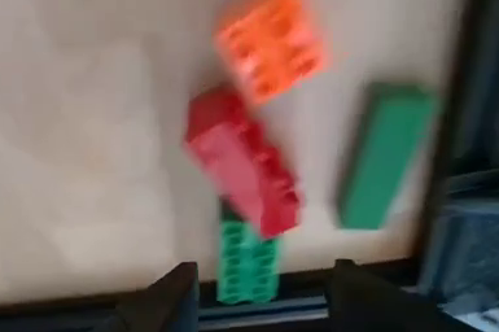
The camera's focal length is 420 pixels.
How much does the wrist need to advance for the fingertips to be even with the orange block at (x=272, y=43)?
Around 6 cm forward.
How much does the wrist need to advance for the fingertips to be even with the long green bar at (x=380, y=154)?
Around 8 cm forward.
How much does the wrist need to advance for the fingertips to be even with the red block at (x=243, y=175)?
Around 7 cm forward.
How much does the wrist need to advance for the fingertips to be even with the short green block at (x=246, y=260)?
Around 10 cm forward.
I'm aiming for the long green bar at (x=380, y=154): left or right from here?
The answer is right.
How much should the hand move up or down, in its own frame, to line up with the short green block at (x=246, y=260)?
Move 5 cm down.
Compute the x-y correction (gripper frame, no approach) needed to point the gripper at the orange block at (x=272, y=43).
It's 1 cm right and 6 cm up.
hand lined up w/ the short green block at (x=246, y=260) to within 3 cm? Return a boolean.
false
